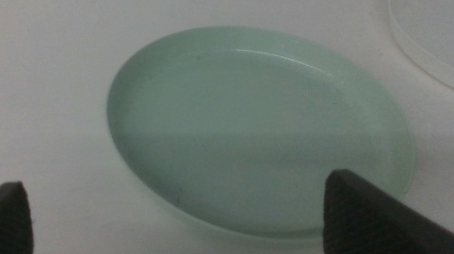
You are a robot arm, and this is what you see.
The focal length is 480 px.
Q: Would you mind estimating how wide the mint green bowl at (245, 112) is (millimetres)?
A: 181mm.
Q: In this picture, how far from the camera is the mint green bowl at (245, 112) (millimetres)?
A: 316mm.
